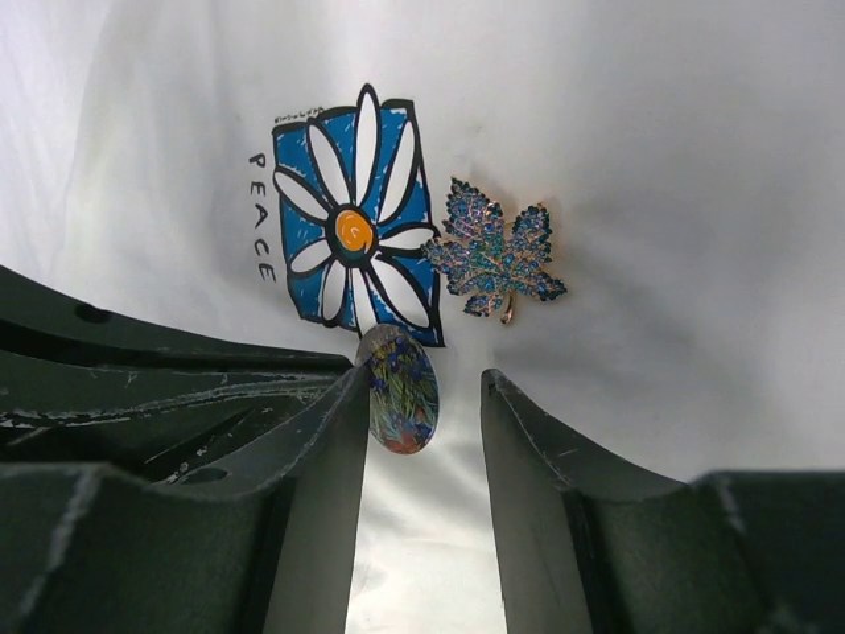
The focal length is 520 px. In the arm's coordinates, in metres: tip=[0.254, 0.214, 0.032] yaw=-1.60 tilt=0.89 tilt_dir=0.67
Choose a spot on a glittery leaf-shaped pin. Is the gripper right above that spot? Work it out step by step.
Glittery leaf-shaped pin: at (489, 264)
Going straight down, the gripper lands at: (454, 365)
Gap right in the picture ≈ 0.013 m
Gap up in the picture ≈ 0.032 m
Picture right, in the arm's axes = (cos(yaw), sin(yaw)) = (cos(-1.60), sin(-1.60)) = (-0.029, -1.000)
Picture up, in the arm's axes = (-sin(yaw), cos(yaw)) = (1.000, -0.029)
Move = gap right × picture right + gap up × picture up = 0.013 × (-0.029, -1.000) + 0.032 × (1.000, -0.029) = (0.032, -0.014) m
Goal = tip + move = (0.254, 0.214) + (0.032, -0.014) = (0.286, 0.200) m
Distance to move = √(0.032² + (-0.014)²) = 0.035 m
Lined up (within 0.02 m)? 0.035 ≥ 0.02, so no
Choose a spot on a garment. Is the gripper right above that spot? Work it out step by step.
Garment: at (674, 131)
Going straight down, the gripper lands at: (454, 365)
Gap right in the picture ≈ 0.058 m
Gap up in the picture ≈ 0.065 m
Picture right, in the arm's axes = (cos(yaw), sin(yaw)) = (cos(-1.60), sin(-1.60)) = (-0.029, -1.000)
Picture up, in the arm's axes = (-sin(yaw), cos(yaw)) = (1.000, -0.029)
Move = gap right × picture right + gap up × picture up = 0.058 × (-0.029, -1.000) + 0.065 × (1.000, -0.029) = (0.063, -0.060) m
Goal = tip + move = (0.254, 0.214) + (0.063, -0.060) = (0.317, 0.154) m
Distance to move = √(0.063² + (-0.060)²) = 0.087 m
Lined up (within 0.02 m)? 0.087 ≥ 0.02, so no
